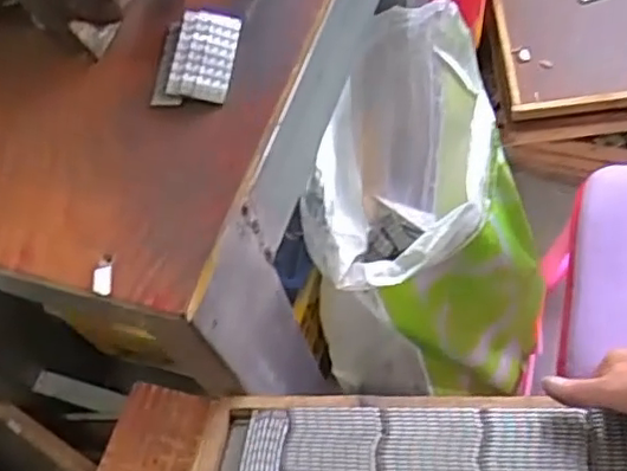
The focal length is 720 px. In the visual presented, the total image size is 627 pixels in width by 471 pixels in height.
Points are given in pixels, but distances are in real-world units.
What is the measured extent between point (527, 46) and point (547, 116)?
13.4 centimetres

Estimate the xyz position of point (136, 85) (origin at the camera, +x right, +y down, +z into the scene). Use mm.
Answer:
(-130, -111, 562)

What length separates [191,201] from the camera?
50.8 cm

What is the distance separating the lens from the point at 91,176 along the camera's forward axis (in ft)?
1.67

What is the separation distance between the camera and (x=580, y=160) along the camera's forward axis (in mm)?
1271

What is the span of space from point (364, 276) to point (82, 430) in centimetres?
59.4

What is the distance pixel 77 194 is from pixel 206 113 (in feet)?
0.36

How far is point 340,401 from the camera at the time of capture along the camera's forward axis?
59.1 centimetres

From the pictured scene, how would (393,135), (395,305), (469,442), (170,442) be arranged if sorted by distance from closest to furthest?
(469,442) < (170,442) < (395,305) < (393,135)

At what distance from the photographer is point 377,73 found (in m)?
0.93

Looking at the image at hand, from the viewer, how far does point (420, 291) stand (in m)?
0.80

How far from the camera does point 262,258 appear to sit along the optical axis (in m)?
0.58

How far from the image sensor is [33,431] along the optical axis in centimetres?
88.6

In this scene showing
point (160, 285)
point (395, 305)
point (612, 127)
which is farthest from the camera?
point (612, 127)

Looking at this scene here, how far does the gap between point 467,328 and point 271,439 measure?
1.721 feet

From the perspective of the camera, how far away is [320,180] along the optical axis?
74.3 centimetres

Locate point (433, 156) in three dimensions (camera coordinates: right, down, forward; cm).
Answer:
(16.6, -10.8, 99.0)

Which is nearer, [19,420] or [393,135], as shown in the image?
[19,420]

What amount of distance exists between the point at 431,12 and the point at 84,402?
29.20 inches

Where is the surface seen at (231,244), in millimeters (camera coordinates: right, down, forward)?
(-57, 7, 515)

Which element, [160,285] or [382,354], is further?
[382,354]

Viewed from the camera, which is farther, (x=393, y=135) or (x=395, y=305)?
(x=393, y=135)

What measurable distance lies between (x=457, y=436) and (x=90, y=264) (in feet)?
0.98
